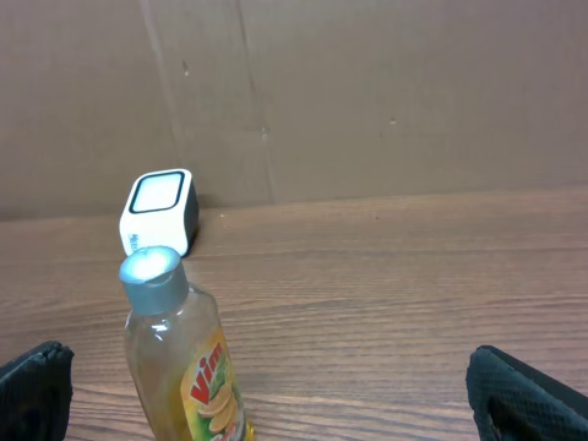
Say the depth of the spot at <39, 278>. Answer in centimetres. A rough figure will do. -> About 54 cm from the camera.
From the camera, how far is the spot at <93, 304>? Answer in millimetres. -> 462 mm.
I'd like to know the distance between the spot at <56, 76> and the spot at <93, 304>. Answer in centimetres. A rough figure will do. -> 40 cm or so.
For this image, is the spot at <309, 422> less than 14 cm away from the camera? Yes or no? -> No
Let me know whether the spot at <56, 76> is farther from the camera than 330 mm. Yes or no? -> Yes
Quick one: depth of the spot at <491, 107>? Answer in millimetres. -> Around 542 mm.
